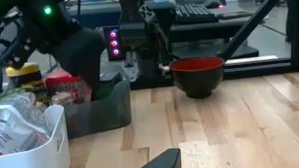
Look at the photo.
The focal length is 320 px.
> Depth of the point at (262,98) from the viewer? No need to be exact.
24 inches.
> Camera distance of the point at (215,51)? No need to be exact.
48 inches.
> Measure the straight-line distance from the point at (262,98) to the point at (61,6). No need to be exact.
15 inches.
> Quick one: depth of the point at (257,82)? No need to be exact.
28 inches.
